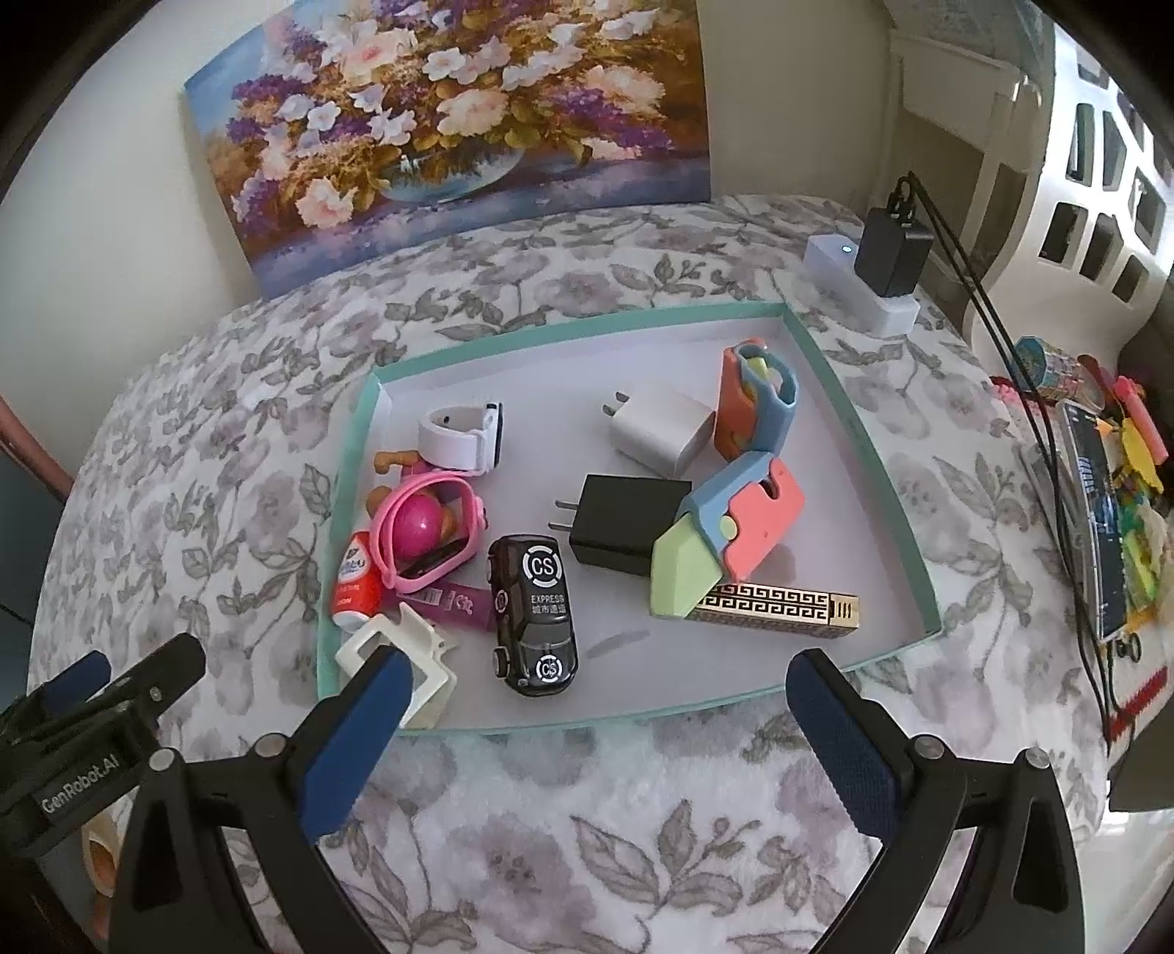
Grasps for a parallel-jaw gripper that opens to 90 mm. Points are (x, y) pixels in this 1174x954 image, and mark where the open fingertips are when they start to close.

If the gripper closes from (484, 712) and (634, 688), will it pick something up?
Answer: No

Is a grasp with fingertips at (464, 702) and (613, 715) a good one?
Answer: No

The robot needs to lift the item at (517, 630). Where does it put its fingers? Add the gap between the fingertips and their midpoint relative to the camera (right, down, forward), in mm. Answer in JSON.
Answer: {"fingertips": [[481, 627], [599, 616]], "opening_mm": 56, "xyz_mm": [-26, 49, 203]}

